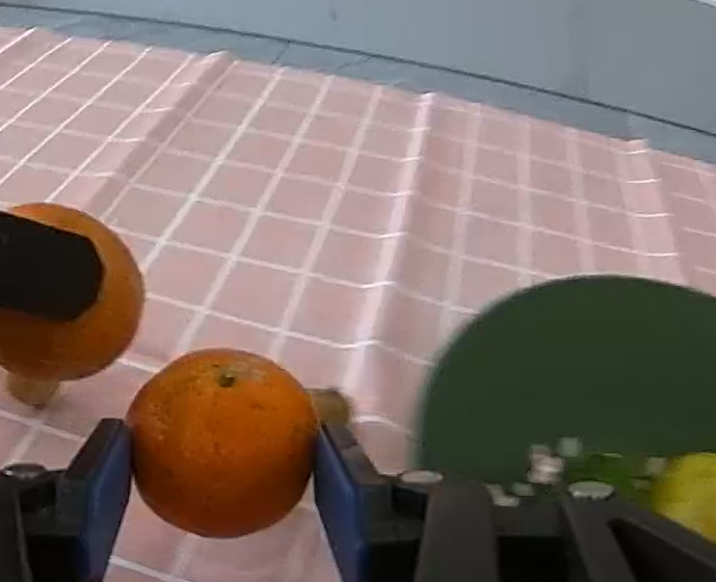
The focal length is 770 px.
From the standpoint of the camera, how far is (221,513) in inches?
5.40

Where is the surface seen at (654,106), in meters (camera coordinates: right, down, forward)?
(0.693, -0.410, 1.667)

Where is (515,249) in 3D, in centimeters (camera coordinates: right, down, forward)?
(9.2, -2.3, 44.3)

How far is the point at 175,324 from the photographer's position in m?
0.354

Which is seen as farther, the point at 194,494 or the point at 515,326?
the point at 515,326

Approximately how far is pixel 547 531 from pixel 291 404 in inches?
2.42

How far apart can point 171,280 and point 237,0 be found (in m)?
1.493

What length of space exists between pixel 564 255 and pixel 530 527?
366 millimetres

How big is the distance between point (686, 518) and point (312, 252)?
0.799 feet

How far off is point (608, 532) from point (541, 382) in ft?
0.692

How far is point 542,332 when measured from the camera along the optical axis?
28.3cm

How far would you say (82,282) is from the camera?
13.9cm

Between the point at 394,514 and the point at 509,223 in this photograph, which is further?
the point at 509,223

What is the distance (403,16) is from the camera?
1665 millimetres

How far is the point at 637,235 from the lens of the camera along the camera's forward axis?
476mm

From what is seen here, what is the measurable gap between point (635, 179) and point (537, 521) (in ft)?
1.582

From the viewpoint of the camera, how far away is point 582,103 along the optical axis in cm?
169.9

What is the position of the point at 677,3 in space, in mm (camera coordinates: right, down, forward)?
(716, -607, 1517)

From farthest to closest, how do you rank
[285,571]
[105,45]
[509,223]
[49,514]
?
[105,45]
[509,223]
[285,571]
[49,514]

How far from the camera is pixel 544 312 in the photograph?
0.279 meters

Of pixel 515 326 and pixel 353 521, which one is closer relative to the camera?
pixel 353 521

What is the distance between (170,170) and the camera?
0.460m

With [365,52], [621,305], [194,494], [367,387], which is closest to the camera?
[194,494]
